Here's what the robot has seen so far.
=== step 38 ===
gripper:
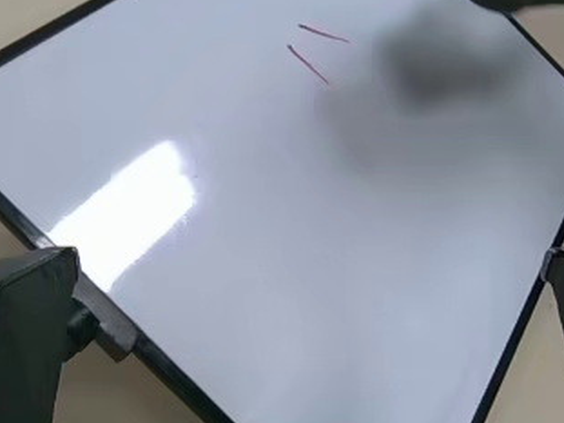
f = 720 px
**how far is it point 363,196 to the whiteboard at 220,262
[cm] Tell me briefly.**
~7.1 cm

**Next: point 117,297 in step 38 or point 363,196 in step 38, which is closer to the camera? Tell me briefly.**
point 117,297 in step 38

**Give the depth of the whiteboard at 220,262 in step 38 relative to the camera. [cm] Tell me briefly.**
22.8 cm from the camera.

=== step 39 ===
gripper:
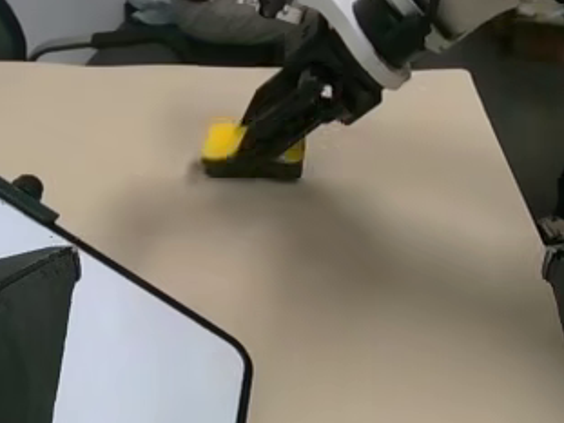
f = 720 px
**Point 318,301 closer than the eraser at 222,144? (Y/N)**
Y.

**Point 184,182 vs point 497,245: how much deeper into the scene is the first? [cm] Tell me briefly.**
Point 184,182 is farther by 6.4 cm.

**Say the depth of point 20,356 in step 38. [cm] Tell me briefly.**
It's roughly 7.9 cm from the lens.

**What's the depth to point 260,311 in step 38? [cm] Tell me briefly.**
The depth is 22.7 cm.

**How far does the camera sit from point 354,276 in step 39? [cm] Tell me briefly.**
Approximately 39.1 cm.

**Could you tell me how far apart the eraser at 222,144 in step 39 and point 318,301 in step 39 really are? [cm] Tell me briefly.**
Estimated: 15.4 cm.

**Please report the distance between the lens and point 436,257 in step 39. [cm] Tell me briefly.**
Depth: 40.5 cm.

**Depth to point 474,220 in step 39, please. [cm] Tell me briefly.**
Its depth is about 43.6 cm.

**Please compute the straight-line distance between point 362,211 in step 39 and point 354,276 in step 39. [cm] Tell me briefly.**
Straight line: 6.5 cm.

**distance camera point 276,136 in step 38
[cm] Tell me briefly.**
26.5 cm from the camera.

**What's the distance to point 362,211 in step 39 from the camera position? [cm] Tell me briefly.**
It's 44.5 cm away.

